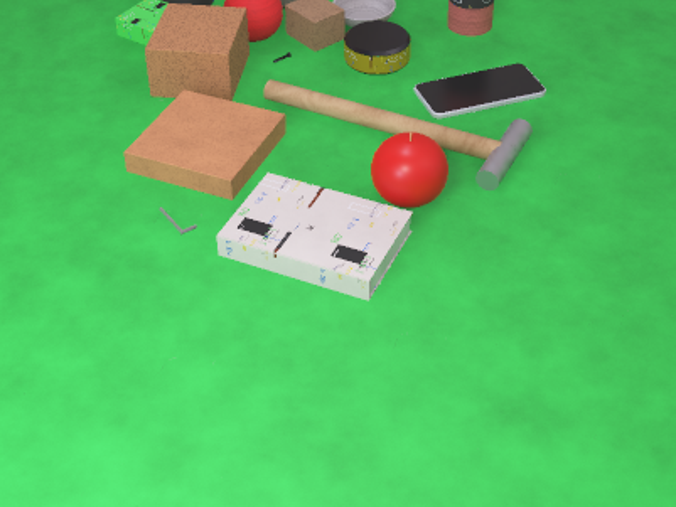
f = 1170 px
What depth does the camera see the phone at pixel <479, 91> at? Reply in plain English.
Answer:
Relative to the camera, the phone at pixel <479, 91> sits at a depth of 1.43 metres.
What's the camera depth reading for the can at pixel <376, 48>? Reply in plain English.
Answer:
The can at pixel <376, 48> has a depth from the camera of 1.46 metres.
Give an estimate of the distance between the can at pixel <376, 48> and the box at pixel <198, 51>. Reply in plain English.
Answer:
The real-world distance between the can at pixel <376, 48> and the box at pixel <198, 51> is approximately 0.23 metres.
Which is closest to the camera between point <226, 201> and point <312, 34>? Reply in plain English.
Answer:
Between point <226, 201> and point <312, 34>, the one closer to the camera is point <226, 201>.
What's the depth to point <391, 125>? Reply in plain English.
Answer:
Measured from the camera, point <391, 125> is 1.36 metres away.
Give me the range from the camera to point <95, 162>. Reply in plain English.
Answer:
Point <95, 162> is at a depth of 1.34 metres.
How far off is the box at pixel <198, 51> from whoever took this picture? Reply in plain English.
Answer:
The box at pixel <198, 51> is at a depth of 1.39 metres.
How long would a straight line from point <391, 125> to the phone at pixel <479, 91> be? Reply in plain English.
Answer:
Point <391, 125> and the phone at pixel <479, 91> sit about 0.14 metres from each other.
